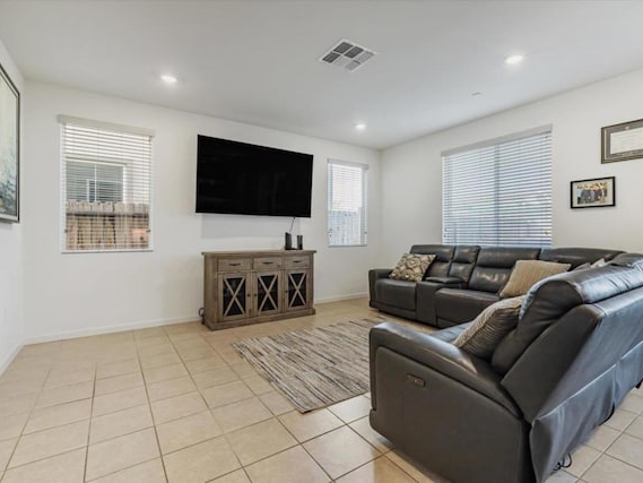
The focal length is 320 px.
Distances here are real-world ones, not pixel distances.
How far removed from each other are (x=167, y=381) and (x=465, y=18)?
11.7ft

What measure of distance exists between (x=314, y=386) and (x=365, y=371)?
492 millimetres

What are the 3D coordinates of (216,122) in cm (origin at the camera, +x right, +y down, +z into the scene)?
(-142, -161, 444)

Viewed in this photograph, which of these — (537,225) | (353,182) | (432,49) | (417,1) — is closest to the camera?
(417,1)

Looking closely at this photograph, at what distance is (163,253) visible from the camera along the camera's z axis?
4.10 m

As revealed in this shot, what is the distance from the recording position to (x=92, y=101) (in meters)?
3.69

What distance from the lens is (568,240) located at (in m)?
3.55

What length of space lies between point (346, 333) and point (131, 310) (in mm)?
2562

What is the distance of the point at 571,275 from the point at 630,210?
9.55 feet

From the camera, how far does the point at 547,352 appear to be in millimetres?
1075

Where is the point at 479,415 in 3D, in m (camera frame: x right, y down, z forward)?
(0.63, 0.70, 1.27)

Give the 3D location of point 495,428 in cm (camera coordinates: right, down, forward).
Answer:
(67, 72, 123)

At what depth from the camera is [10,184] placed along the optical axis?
2.85 metres

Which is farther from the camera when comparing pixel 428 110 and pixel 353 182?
pixel 353 182

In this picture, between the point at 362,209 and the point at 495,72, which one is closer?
the point at 495,72

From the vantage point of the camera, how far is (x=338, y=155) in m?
5.57

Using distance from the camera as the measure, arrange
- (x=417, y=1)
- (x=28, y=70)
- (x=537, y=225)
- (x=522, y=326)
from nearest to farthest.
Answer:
(x=522, y=326) < (x=417, y=1) < (x=28, y=70) < (x=537, y=225)

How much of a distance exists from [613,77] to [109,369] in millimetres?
5509

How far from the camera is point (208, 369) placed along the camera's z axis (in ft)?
9.14

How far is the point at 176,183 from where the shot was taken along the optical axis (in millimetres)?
4179

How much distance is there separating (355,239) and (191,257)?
2.80 metres

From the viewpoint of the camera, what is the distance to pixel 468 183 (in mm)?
4612
